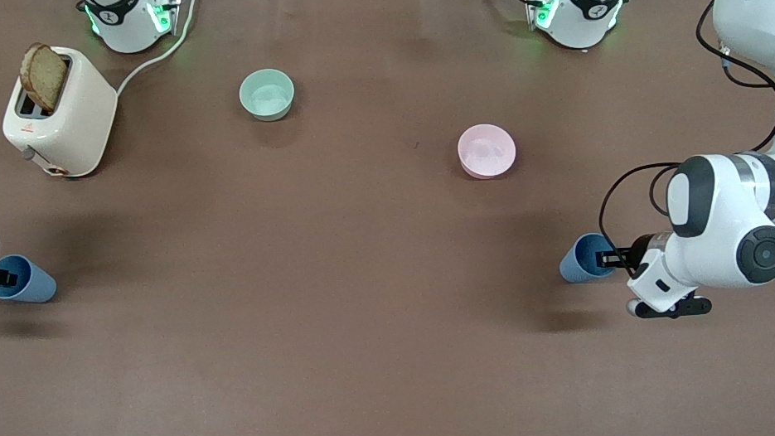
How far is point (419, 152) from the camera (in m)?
1.19
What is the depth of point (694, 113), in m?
1.21
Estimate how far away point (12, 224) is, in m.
1.16
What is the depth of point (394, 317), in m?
1.07
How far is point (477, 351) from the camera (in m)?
1.04
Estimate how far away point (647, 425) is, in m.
0.99
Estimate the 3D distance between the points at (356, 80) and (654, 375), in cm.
85.1
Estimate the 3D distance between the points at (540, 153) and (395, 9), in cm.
49.1
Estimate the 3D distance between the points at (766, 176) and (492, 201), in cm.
51.3
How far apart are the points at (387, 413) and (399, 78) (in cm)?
72.3
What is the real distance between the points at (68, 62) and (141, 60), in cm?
22.3
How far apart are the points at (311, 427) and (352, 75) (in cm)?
75.7
